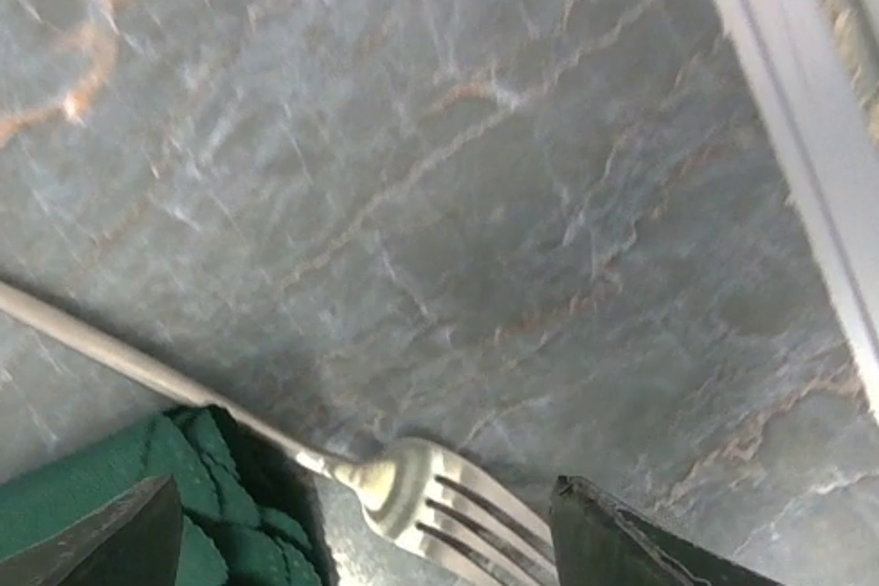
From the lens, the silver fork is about 18.7 cm away.
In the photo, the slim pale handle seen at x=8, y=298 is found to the left of the gripper.
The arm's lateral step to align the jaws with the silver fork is 1.7 cm right.
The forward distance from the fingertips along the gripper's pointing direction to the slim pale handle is 7.9 cm.
